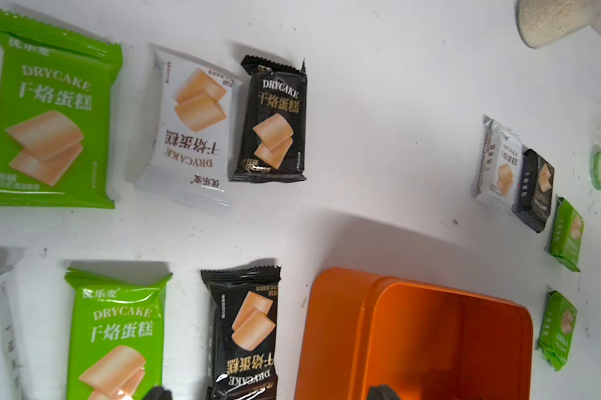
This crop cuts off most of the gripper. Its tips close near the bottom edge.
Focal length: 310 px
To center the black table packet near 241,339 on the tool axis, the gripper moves 0.019 meters to the left and 0.056 meters down.
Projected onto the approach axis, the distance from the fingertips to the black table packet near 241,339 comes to 0.076 meters.
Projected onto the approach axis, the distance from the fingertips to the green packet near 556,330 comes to 0.214 meters.
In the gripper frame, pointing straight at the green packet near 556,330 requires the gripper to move down.
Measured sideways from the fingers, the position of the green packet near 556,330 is 0.341 meters to the right.
